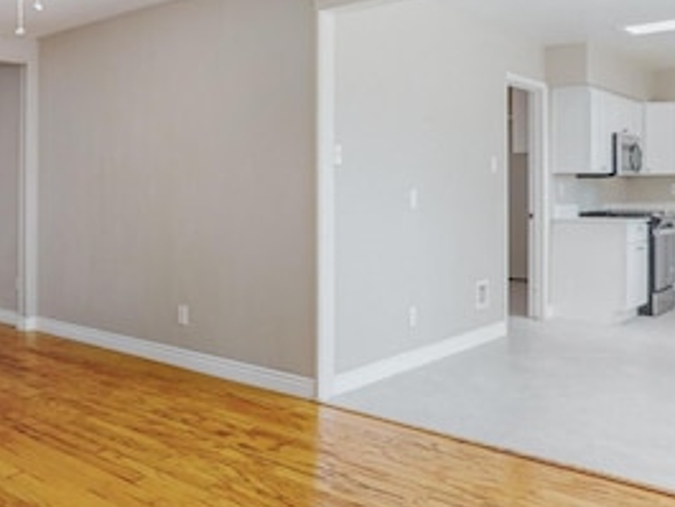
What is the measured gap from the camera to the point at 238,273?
177 inches

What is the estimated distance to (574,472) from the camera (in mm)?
3343

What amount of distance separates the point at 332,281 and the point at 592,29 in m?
3.51

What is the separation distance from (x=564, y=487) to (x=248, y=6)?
120 inches

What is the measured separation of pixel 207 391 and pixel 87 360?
1.15 m

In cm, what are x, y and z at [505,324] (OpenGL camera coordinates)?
(131, -55, -629)

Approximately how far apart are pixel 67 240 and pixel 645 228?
16.9ft

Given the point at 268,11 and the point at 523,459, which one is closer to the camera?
the point at 523,459

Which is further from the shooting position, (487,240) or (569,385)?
(487,240)

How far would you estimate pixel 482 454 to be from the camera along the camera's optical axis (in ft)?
11.5

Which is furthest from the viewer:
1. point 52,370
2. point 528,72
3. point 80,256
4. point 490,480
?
point 528,72

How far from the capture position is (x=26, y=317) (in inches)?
231

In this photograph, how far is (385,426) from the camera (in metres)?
3.82

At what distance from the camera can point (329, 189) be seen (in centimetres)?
415

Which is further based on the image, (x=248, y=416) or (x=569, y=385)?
(x=569, y=385)

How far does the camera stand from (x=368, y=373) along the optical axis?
15.0 ft

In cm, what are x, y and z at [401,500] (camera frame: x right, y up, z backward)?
(22, -93, -296)

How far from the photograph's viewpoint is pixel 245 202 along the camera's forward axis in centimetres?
445

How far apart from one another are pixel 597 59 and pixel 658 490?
4.80m

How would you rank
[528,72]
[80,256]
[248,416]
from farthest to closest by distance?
[528,72] > [80,256] > [248,416]

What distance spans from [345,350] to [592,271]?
10.8ft

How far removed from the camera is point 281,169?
4.27m

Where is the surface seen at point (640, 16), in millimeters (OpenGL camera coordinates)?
(2230, 1809, -5783)
